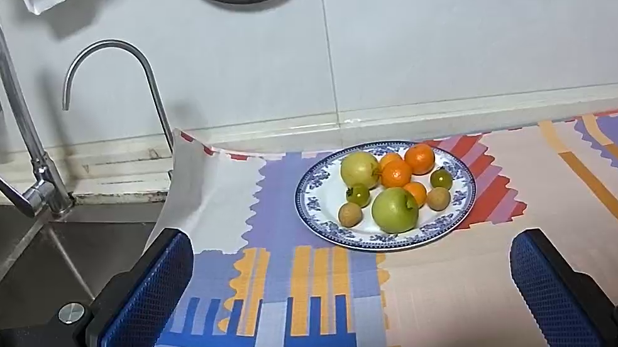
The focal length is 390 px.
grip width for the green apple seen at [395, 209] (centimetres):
4.9
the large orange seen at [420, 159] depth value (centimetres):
48.7
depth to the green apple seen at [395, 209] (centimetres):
38.2
